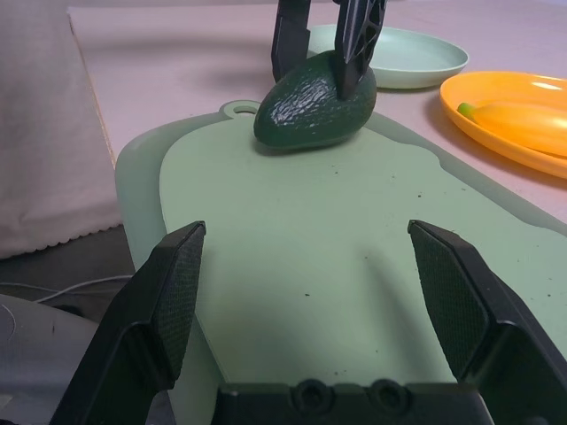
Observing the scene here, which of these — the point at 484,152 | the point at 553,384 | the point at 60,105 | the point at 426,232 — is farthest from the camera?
the point at 60,105

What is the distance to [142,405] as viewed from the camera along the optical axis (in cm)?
8.0

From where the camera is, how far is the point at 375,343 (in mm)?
135

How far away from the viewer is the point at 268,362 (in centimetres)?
12.8

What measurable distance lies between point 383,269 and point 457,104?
209mm

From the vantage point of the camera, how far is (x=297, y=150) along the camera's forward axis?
242mm

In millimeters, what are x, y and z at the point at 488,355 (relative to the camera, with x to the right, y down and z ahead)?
(47, 32, 78)

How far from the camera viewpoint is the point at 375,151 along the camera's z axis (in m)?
0.244

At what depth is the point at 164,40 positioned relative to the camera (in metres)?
0.422

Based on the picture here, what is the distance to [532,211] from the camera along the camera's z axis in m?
0.200

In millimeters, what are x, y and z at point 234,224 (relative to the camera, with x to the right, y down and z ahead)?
(-23, 6, 183)

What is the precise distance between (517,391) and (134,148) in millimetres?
232

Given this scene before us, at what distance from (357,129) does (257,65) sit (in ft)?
0.598

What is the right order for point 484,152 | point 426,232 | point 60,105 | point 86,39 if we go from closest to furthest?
point 426,232 < point 484,152 < point 86,39 < point 60,105

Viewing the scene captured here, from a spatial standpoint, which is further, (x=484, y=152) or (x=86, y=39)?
(x=86, y=39)

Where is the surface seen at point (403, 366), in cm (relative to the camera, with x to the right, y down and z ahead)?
(4.6, 5.7, 12.8)

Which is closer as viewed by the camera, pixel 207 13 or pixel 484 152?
pixel 484 152

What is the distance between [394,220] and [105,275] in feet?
3.438

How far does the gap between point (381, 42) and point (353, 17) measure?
266mm

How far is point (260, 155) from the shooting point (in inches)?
9.27

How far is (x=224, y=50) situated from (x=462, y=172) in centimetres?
30.3

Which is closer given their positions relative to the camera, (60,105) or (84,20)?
(84,20)

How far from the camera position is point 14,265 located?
1036 mm
